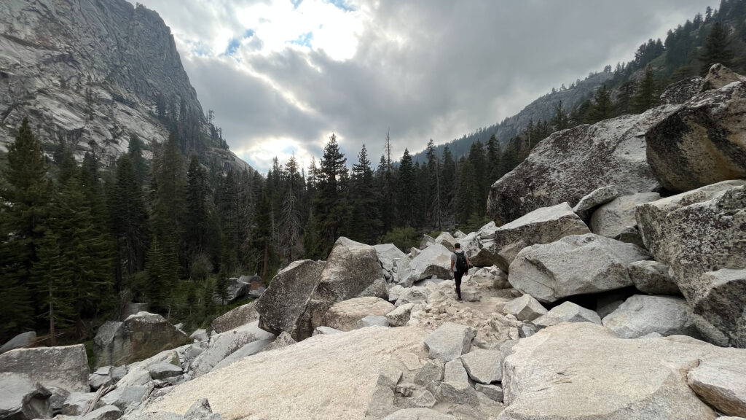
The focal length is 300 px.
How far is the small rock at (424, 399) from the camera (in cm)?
420.9
